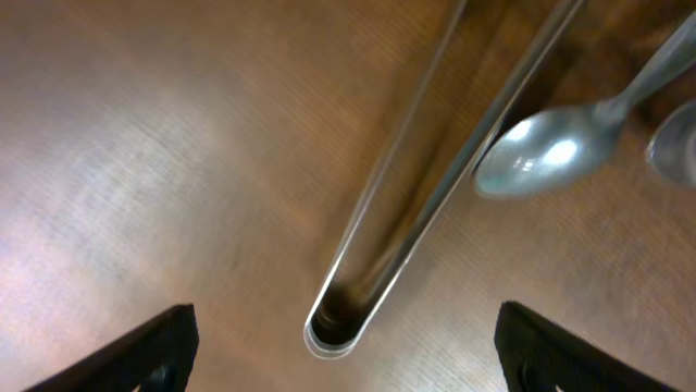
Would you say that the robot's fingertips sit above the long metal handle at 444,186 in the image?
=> nope
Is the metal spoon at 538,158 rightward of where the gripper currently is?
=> yep
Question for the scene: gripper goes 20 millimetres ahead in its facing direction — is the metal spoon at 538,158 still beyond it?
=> yep
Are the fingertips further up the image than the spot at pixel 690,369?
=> yep
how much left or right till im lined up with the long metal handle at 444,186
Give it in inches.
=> right by 1.5 inches
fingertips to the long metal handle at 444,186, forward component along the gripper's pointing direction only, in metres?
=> 0.052 metres
